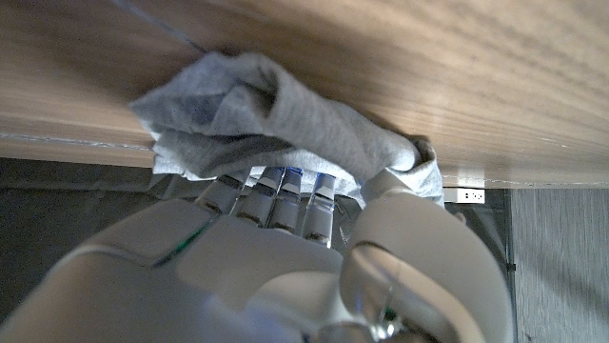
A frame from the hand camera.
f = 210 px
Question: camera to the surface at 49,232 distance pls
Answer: approx. 39.5 cm

